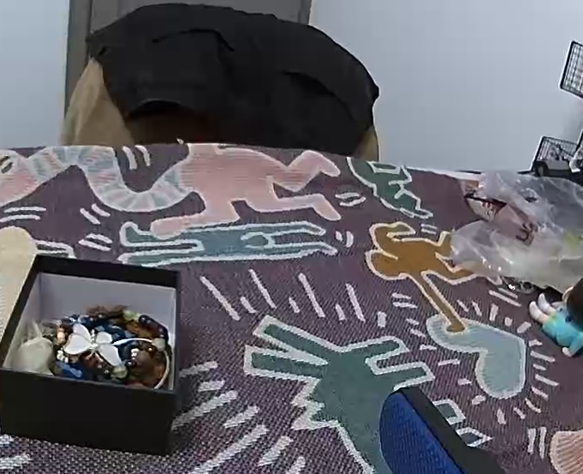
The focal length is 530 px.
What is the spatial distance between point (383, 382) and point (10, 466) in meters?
0.274

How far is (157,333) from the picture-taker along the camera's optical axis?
0.327 meters

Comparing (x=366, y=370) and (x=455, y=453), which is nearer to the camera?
(x=455, y=453)

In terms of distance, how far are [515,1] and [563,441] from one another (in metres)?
1.049

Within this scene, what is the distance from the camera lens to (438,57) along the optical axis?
1347 mm

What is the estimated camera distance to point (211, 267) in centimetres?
47.1

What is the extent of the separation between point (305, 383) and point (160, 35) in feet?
1.999

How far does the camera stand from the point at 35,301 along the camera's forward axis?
32.5 cm

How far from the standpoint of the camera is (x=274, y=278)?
0.481 m

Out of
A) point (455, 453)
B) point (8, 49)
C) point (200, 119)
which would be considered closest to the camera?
point (455, 453)

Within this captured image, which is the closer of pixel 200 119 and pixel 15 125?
pixel 200 119

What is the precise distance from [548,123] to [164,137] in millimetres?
836

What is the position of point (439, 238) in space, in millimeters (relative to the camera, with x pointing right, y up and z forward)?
(184, -2, 632)

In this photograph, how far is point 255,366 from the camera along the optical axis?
381 mm

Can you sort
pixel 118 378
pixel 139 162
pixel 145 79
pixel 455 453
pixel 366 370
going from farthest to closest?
pixel 145 79 → pixel 139 162 → pixel 366 370 → pixel 118 378 → pixel 455 453

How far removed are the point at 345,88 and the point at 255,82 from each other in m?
0.152

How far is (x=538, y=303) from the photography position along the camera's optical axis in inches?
21.54

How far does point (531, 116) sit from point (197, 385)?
1051 mm

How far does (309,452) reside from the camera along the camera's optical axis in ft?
1.061

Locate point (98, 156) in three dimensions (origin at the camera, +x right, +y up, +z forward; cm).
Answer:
(-21.5, 9.2, 55.9)

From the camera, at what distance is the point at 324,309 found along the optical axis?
0.460 m

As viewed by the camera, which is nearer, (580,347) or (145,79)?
(580,347)

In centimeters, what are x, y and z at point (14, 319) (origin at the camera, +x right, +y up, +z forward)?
(-16.6, -5.1, 28.5)
